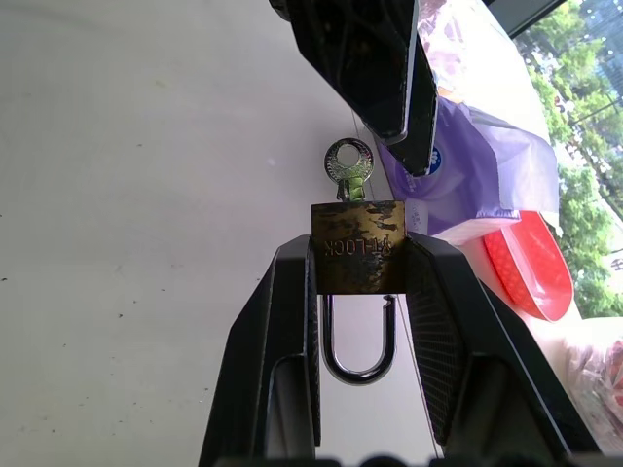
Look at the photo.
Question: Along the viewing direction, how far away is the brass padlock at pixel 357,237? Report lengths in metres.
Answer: Around 0.096 m.

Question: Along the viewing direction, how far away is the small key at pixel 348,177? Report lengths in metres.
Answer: Around 0.101 m.

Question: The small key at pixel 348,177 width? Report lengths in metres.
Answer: 0.012 m

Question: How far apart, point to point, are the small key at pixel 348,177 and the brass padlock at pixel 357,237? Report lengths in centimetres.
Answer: approx 1.7 cm

